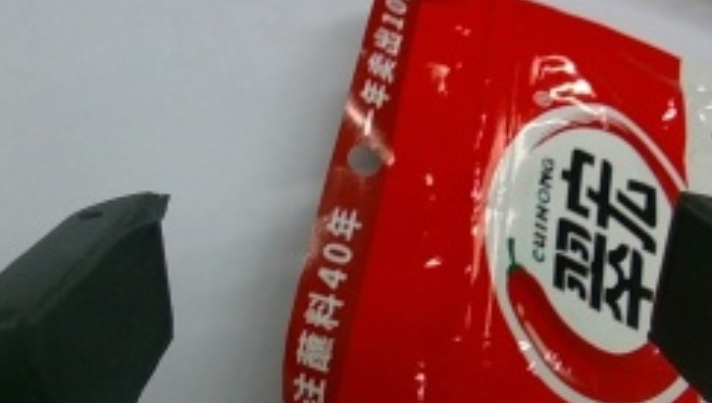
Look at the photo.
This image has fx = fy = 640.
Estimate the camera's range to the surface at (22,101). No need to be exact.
About 174 mm.

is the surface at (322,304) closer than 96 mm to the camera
No.

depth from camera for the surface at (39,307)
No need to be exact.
About 70 mm.

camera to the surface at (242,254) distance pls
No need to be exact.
About 157 mm.

